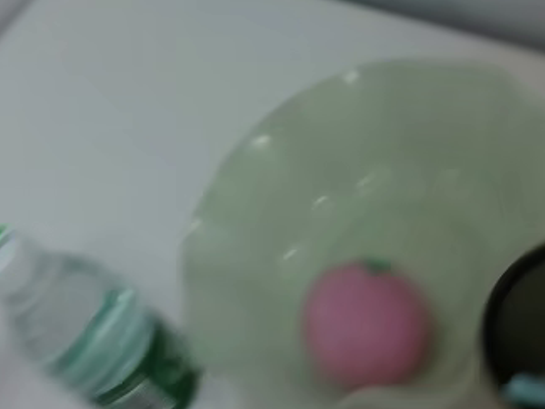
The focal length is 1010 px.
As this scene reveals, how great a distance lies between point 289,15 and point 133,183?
0.548 feet

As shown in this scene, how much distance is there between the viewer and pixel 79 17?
2.845 ft

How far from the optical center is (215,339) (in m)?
0.547

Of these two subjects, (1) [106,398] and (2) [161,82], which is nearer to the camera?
(1) [106,398]

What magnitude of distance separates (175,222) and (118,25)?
23.4 cm

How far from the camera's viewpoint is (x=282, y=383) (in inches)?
20.87

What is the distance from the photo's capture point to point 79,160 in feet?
2.490

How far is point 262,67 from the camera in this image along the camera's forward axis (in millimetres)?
719

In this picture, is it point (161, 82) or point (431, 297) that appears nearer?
point (431, 297)

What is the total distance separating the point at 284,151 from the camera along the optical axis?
60.1cm

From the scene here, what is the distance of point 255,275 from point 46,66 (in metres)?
0.358

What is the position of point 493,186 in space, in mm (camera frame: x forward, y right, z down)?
(562, 119, -10)

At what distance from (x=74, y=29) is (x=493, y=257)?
46.0 centimetres

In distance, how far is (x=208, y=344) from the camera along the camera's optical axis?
54.4 centimetres

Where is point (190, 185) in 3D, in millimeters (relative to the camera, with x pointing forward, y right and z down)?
(689, -56, -13)

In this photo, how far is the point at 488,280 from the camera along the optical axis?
0.542m

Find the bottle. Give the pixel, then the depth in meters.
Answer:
[94,337], 0.495 meters

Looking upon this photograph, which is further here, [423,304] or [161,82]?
[161,82]
